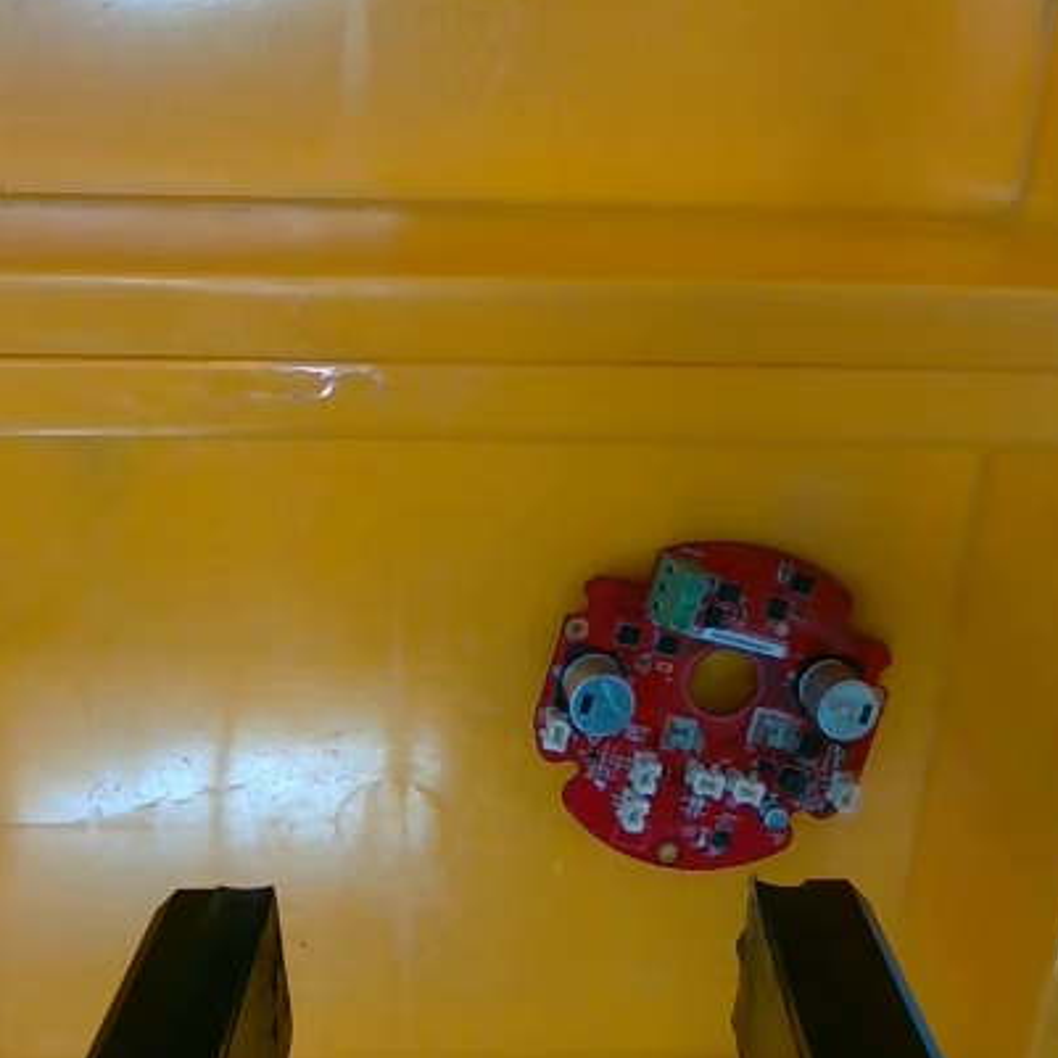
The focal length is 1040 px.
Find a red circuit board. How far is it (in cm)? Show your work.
Pixel: (676, 779)
Endpoints: (553, 665), (870, 746)
Apparent span = √((870 − 553)² + (746 − 665)²) = 327 px
Real span ≈ 8.8 cm
Distance = focal length × real span / apparent span = 1040 × 8.8 / 327 = 28.0 cm
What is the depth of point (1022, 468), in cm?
24.7
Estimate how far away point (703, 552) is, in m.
0.263
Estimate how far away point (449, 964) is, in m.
0.308
